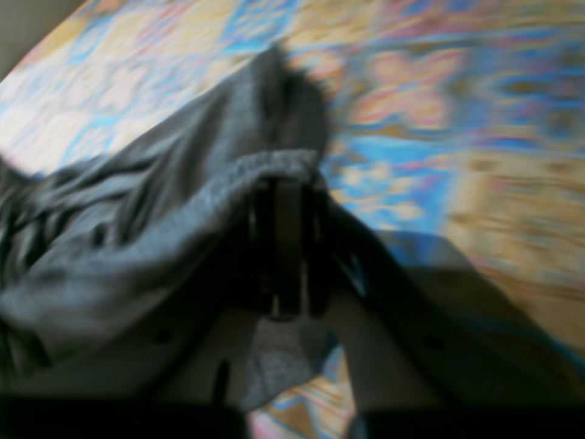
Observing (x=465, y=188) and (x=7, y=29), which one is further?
(x=7, y=29)

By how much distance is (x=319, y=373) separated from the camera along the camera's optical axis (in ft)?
0.52

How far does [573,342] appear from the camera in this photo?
0.14 m

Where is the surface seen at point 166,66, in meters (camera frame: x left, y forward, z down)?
(0.146, 0.390, -0.178)

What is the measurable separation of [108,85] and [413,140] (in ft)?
1.32

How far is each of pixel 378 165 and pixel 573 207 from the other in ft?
0.34

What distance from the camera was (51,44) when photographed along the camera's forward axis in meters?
0.59

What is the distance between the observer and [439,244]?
0.591 feet

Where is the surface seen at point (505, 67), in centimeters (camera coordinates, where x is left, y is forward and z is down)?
(-13.2, 20.5, -9.4)

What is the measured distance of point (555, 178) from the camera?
6.64 inches

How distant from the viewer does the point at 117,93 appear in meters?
0.41

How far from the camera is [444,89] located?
217 mm

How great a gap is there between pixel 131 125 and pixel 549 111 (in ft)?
1.23

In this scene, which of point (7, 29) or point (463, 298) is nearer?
point (463, 298)

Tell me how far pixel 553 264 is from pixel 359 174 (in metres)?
0.11

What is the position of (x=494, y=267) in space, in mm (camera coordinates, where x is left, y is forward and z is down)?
(-100, 164, 24)

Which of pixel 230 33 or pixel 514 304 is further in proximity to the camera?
pixel 230 33

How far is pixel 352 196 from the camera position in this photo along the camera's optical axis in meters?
0.22

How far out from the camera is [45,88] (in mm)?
519

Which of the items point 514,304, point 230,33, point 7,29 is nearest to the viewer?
point 514,304

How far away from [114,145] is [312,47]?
0.24 m

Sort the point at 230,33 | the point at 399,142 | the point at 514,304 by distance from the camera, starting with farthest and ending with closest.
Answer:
the point at 230,33
the point at 399,142
the point at 514,304

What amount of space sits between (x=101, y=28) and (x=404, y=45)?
19.56 inches
